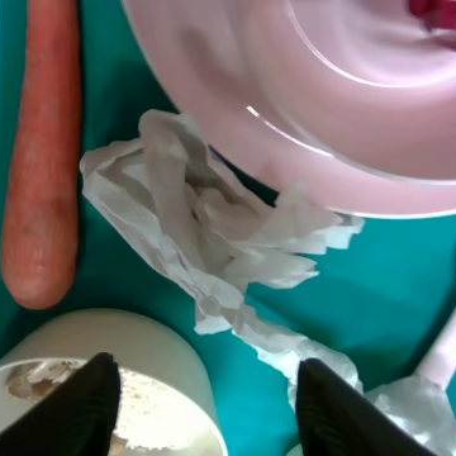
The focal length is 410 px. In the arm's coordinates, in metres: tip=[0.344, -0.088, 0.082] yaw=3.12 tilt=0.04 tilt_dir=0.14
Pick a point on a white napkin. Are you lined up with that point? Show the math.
White napkin: at (180, 234)
Going straight down, the gripper lands at: (211, 270)
Gap right in the image ≈ -0.010 m
Gap up in the image ≈ 0.011 m
Image right, in the arm's axes = (cos(yaw), sin(yaw)) = (cos(3.12), sin(3.12)) = (-1.000, 0.022)
Image up, in the arm's axes = (-sin(yaw), cos(yaw)) = (-0.022, -1.000)
Move = gap right · image right + gap up · image up = -0.010 · (-1.000, 0.022) + 0.011 · (-0.022, -1.000) = (0.010, -0.011) m
New position = tip + move = (0.344, -0.088) + (0.010, -0.011) = (0.354, -0.099) m
Length of the move = √(0.010² + (-0.011)²) = 0.015 m
Lined up (within 0.02 m)? 0.015 < 0.02, so yes
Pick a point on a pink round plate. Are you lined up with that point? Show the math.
Pink round plate: at (184, 31)
Going straight down, the gripper lands at: (211, 270)
Gap right in the image ≈ -0.011 m
Gap up in the image ≈ 0.071 m
Image right, in the arm's axes = (cos(yaw), sin(yaw)) = (cos(3.12), sin(3.12)) = (-1.000, 0.022)
Image up, in the arm's axes = (-sin(yaw), cos(yaw)) = (-0.022, -1.000)
Move = gap right · image right + gap up · image up = -0.011 · (-1.000, 0.022) + 0.071 · (-0.022, -1.000) = (0.009, -0.071) m
New position = tip + move = (0.344, -0.088) + (0.009, -0.071) = (0.353, -0.159) m
Length of the move = √(0.009² + (-0.071)²) = 0.072 m
Lined up (within 0.02 m)? 0.072 ≥ 0.02, so no
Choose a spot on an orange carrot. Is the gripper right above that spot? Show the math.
Orange carrot: at (39, 219)
Going straight down, the gripper lands at: (211, 270)
Gap right in the image ≈ -0.063 m
Gap up in the image ≈ 0.009 m
Image right, in the arm's axes = (cos(yaw), sin(yaw)) = (cos(3.12), sin(3.12)) = (-1.000, 0.022)
Image up, in the arm's axes = (-sin(yaw), cos(yaw)) = (-0.022, -1.000)
Move = gap right · image right + gap up · image up = -0.063 · (-1.000, 0.022) + 0.009 · (-0.022, -1.000) = (0.063, -0.010) m
New position = tip + move = (0.344, -0.088) + (0.063, -0.010) = (0.407, -0.098) m
Length of the move = √(0.063² + (-0.010)²) = 0.064 m
Lined up (within 0.02 m)? 0.064 ≥ 0.02, so no
